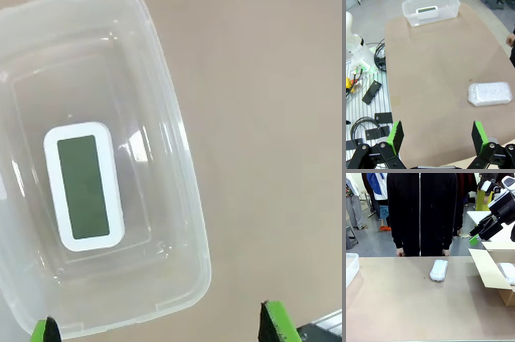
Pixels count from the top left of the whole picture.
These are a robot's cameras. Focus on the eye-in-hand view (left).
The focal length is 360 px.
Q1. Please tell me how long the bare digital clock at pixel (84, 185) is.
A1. 13.6 cm

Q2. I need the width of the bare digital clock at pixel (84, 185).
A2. 7.1 cm

